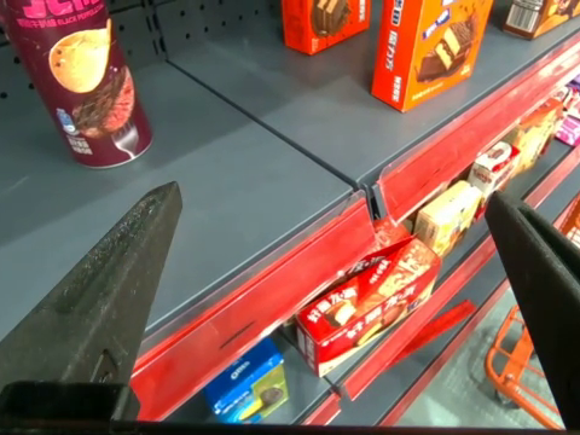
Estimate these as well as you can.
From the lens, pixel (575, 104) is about 1013 millimeters away.
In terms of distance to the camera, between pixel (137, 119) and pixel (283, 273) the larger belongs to pixel (137, 119).
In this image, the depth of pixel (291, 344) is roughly 617 millimeters.
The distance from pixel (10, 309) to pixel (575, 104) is 1238 millimeters.
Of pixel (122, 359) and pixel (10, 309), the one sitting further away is pixel (10, 309).
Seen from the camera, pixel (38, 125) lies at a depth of 354 millimeters.
